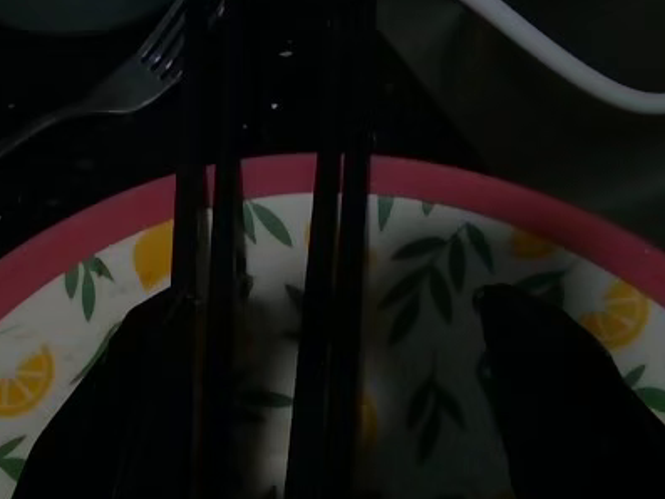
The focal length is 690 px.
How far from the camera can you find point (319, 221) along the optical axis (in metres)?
0.165

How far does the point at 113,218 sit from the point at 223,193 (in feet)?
0.094

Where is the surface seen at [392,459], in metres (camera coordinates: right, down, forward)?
(0.012, 0.043, 0.142)

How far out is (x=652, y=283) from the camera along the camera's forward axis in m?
0.155

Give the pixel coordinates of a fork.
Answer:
(134, 76)

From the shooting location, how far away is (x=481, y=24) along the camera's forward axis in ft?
0.964

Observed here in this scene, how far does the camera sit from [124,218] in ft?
0.546

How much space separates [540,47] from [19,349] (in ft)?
0.800

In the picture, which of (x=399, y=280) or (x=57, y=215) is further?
(x=57, y=215)

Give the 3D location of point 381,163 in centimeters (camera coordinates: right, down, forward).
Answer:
(1.2, -2.2, 17.4)

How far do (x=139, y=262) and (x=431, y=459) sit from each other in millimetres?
80

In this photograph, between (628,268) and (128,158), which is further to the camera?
(128,158)

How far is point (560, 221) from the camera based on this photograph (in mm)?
163

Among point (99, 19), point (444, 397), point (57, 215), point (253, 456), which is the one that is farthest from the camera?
point (99, 19)

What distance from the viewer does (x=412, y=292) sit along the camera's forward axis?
16.0cm

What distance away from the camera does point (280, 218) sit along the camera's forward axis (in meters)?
0.170

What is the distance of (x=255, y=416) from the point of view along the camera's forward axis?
0.444 feet

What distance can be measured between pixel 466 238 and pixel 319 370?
50 millimetres
